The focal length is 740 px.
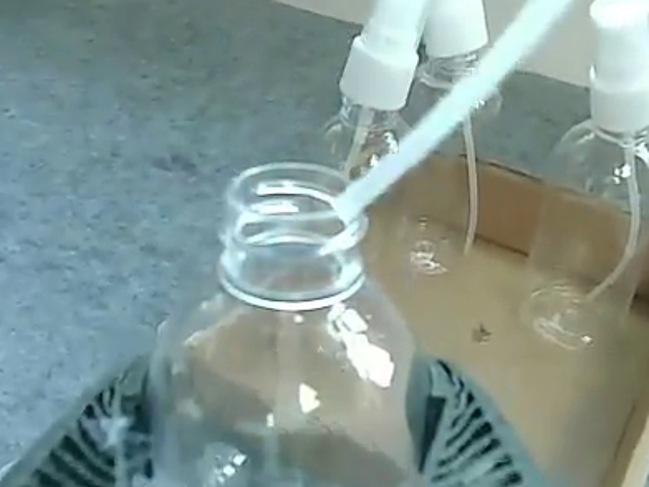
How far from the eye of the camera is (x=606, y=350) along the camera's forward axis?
308 mm

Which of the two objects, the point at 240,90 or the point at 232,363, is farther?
the point at 240,90

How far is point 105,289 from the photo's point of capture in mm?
332

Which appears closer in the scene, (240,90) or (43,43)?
(240,90)

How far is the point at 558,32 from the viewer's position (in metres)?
0.460

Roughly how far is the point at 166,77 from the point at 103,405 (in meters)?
0.399

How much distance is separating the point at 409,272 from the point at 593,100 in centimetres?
12.3

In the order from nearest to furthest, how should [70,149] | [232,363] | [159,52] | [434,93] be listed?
1. [232,363]
2. [434,93]
3. [70,149]
4. [159,52]

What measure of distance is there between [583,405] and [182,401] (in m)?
0.221

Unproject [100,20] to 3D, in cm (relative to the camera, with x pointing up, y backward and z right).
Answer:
(16.0, -53.4, -16.1)

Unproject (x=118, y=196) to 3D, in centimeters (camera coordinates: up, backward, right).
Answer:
(2.4, -38.1, -10.6)

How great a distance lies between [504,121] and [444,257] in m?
0.131

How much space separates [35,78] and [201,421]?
1.390 feet

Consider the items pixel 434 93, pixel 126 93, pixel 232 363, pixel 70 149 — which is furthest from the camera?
pixel 126 93

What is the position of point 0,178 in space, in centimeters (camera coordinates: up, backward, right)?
(3.5, -39.1, -17.1)

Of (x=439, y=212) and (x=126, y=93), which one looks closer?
(x=439, y=212)

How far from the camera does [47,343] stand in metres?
0.307

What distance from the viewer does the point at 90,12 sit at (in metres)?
0.543

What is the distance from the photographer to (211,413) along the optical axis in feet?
0.335

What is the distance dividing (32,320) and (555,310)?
21.9 centimetres

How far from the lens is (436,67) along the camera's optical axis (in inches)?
10.89

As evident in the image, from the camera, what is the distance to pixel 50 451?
0.092 meters

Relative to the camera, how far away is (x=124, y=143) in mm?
417
